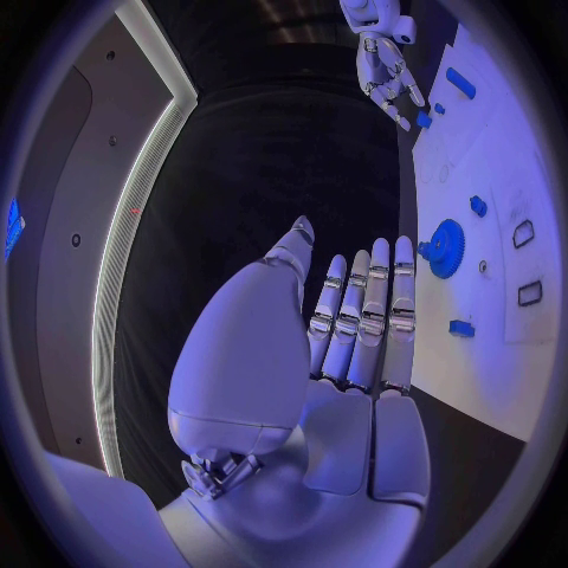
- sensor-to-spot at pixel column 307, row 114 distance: 26.0 in.
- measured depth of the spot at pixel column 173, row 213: 28.4 in.
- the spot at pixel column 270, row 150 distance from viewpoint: 25.9 in.
